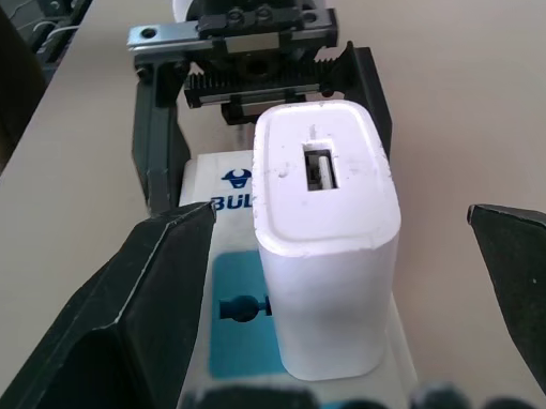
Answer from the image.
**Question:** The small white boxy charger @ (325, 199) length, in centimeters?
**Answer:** Around 6 centimeters, longest side.

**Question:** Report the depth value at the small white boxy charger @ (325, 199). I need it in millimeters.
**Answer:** 82 millimeters, roughly.

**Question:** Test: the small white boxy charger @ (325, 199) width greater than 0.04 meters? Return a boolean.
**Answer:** false

